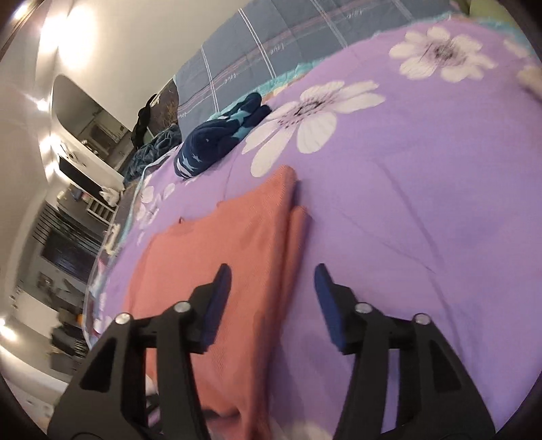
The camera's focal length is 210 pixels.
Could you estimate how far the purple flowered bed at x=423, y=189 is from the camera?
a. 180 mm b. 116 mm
b

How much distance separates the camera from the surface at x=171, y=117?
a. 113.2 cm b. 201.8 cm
a

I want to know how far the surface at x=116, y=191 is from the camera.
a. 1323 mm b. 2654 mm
b

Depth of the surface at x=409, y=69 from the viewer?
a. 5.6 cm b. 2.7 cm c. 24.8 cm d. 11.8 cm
c

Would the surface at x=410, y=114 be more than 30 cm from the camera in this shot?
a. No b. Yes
a

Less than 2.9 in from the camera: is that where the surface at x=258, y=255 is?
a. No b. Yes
a

